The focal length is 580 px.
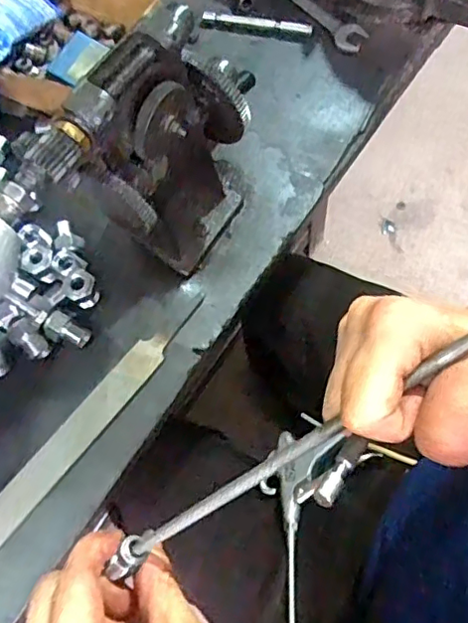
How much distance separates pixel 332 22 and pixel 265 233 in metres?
0.25

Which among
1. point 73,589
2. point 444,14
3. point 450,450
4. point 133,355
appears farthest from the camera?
point 444,14

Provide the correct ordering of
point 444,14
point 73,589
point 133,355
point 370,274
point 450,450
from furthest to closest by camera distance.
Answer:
point 370,274
point 444,14
point 133,355
point 73,589
point 450,450

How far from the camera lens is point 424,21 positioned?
54.9 cm

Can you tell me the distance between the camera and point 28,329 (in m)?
0.43

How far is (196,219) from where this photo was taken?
46.7 cm

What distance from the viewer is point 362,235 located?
113.4 cm

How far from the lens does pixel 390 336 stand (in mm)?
220

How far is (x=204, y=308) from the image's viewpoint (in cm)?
44.7

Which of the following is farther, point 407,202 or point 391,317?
point 407,202

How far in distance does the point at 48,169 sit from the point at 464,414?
0.763 ft

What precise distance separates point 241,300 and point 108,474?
0.15 meters

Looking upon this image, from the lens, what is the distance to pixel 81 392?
43.4 cm

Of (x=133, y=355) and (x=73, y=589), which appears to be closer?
(x=73, y=589)

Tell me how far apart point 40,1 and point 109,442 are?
393 mm

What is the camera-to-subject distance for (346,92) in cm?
52.4

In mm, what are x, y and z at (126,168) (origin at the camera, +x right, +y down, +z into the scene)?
(-65, -88, 356)

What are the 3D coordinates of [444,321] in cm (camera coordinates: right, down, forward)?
(8.4, 0.4, 22.5)

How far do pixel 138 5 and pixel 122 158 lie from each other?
0.829 feet

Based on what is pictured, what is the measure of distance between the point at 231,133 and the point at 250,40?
0.665ft

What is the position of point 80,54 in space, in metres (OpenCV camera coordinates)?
(-0.134, -0.228, 0.508)

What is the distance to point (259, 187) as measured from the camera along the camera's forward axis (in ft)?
1.60

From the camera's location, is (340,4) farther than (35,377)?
Yes
